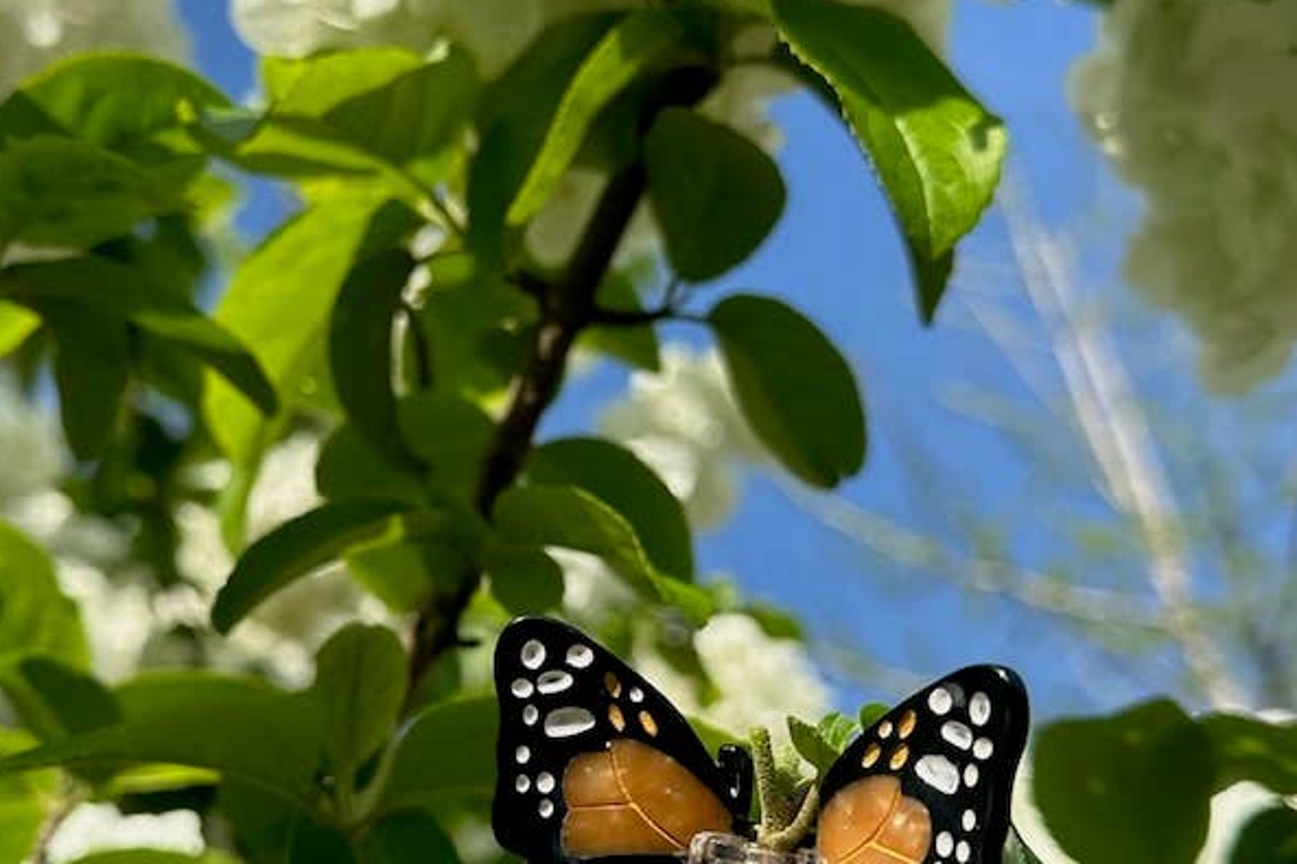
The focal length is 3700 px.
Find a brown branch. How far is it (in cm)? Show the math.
Position in the image: (550, 364)
Opposite edges: (410, 701), (679, 66)
Size in the image = √((679 − 410)² + (701 − 66)²) = 690 px
Actual size ≈ 11.9 cm
Depth = focal length × actual size / size in the image = 3700 × 11.9 / 690 = 63.8 cm
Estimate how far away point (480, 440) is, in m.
0.65
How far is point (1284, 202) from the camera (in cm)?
66.9
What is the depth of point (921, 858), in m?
0.40
